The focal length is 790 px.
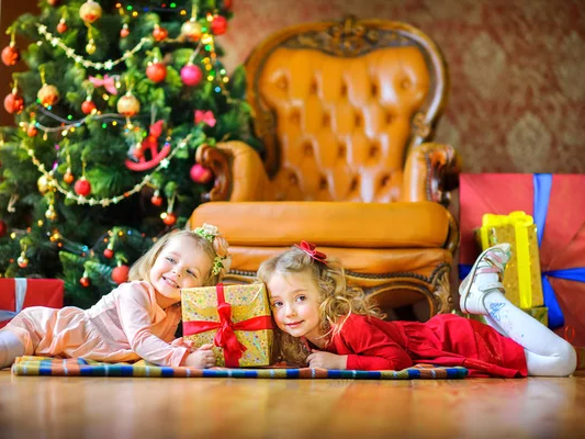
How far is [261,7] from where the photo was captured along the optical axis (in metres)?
4.38

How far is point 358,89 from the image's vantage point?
384cm

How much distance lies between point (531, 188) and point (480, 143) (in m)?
1.26

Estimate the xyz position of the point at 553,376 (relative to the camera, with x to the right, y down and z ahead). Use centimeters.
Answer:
(70, 42, 211)

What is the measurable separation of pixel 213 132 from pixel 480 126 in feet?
5.29

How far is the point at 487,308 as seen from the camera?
7.50 feet

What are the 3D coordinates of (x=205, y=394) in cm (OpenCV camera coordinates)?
(-17, 33, 151)

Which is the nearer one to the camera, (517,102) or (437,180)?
(437,180)

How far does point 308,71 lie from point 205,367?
2.19 metres

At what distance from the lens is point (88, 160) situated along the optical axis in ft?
10.2

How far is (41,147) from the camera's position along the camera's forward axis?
324 centimetres

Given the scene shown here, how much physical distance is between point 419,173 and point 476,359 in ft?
3.79

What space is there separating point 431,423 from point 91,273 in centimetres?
206

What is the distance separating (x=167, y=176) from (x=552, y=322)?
61.1 inches

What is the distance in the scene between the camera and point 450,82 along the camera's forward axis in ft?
13.0

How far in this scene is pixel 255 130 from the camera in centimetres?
376

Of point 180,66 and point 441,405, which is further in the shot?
point 180,66

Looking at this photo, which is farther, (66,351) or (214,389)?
(66,351)

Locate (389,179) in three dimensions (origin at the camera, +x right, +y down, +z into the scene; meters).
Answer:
(0.46, -0.19, 3.73)

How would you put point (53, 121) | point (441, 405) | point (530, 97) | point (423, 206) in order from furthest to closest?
point (530, 97) > point (53, 121) > point (423, 206) > point (441, 405)

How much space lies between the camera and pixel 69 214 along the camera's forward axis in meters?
3.16

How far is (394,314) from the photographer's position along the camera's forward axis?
12.9 feet

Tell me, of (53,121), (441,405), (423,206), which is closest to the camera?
(441,405)
